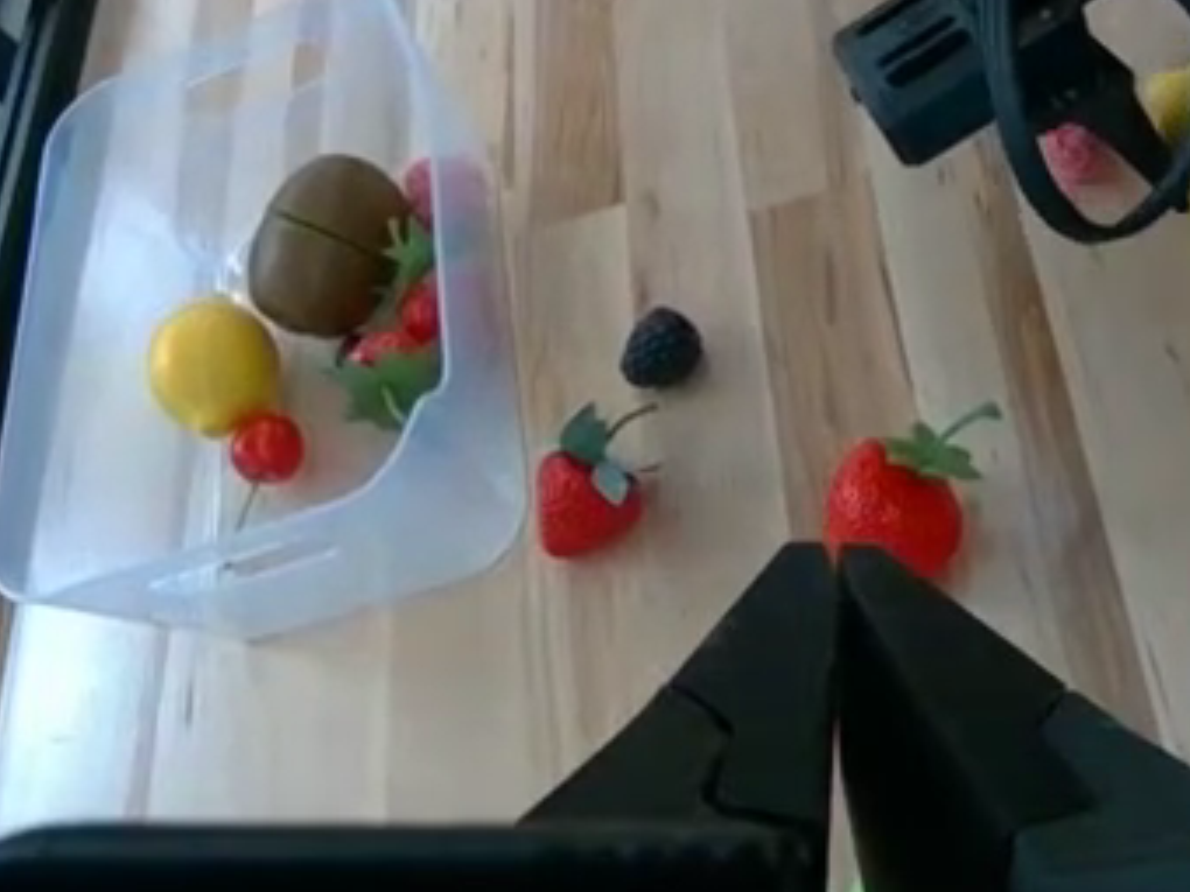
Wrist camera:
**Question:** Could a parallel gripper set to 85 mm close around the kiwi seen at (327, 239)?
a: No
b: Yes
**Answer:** b: Yes

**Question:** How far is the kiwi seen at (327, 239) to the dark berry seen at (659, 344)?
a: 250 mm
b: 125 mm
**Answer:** b: 125 mm

